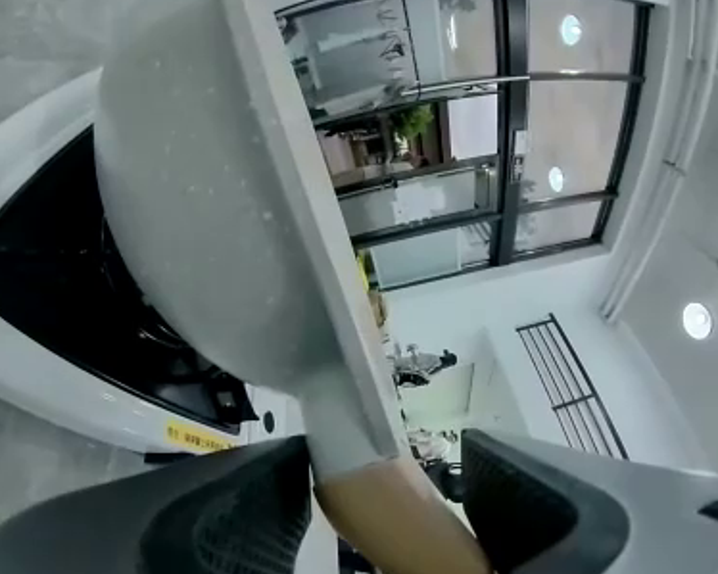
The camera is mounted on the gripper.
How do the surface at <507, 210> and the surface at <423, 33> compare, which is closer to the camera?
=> The surface at <423, 33>.
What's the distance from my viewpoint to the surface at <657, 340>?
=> 9.3 feet.
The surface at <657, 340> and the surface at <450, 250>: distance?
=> 11.0 feet.
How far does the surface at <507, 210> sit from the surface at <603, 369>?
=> 9.0 feet.
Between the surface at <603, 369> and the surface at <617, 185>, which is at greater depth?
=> The surface at <603, 369>.
